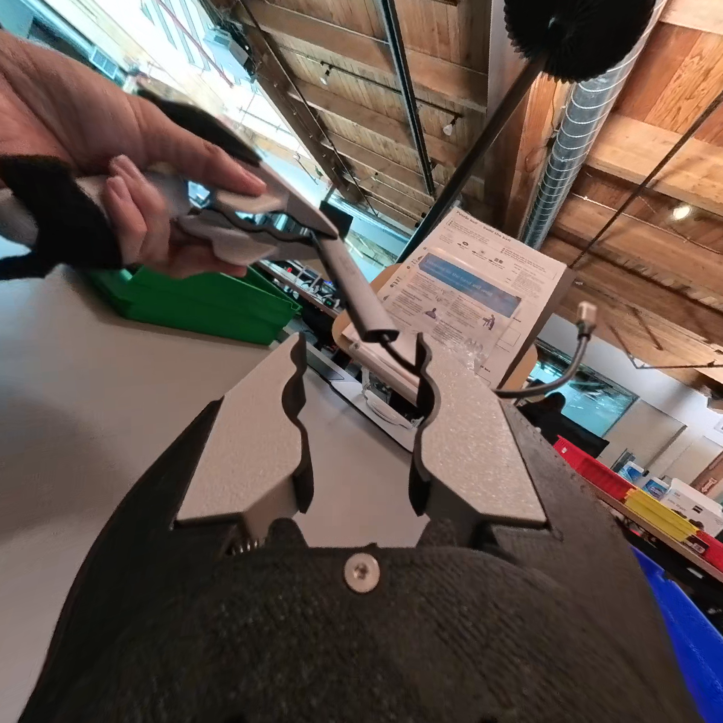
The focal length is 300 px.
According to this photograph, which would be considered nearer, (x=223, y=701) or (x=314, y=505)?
(x=223, y=701)

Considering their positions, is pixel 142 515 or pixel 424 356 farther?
pixel 424 356

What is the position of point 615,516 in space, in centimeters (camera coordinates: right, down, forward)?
(126.8, 77.2, 151.4)

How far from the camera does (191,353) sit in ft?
1.308

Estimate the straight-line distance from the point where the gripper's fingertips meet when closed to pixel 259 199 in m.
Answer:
0.110

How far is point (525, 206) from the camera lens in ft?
12.143

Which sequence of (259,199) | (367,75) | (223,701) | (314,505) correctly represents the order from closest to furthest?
(223,701) → (259,199) → (314,505) → (367,75)

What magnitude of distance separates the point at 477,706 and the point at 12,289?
0.454 meters

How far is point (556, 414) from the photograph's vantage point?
2566 millimetres

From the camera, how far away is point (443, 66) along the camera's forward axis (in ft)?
10.562

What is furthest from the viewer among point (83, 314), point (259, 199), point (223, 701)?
point (83, 314)

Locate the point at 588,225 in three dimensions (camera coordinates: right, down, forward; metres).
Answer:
(2.817, -1.690, 3.766)

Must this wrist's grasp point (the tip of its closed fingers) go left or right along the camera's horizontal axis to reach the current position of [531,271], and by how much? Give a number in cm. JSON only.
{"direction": "right", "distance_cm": 35.9}

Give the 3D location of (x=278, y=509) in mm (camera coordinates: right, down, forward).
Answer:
(-19, 34, 69)

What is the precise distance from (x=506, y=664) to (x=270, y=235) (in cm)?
23.5

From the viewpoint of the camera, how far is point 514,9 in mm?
914

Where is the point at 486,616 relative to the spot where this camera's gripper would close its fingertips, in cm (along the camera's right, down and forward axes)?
(1.8, 5.2, -10.8)

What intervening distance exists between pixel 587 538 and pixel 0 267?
23.1 cm

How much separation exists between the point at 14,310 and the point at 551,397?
10.921 feet

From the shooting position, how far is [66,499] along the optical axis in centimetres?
16.7

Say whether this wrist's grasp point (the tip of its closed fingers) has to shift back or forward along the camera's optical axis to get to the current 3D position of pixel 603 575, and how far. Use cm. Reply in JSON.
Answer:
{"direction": "back", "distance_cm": 10.0}

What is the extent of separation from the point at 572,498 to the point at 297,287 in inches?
83.59

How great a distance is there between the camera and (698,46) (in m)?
1.974

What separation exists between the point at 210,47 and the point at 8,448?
6.218 m

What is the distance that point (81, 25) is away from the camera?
162.61 inches

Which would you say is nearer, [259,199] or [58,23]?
[259,199]

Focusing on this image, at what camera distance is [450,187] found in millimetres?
951
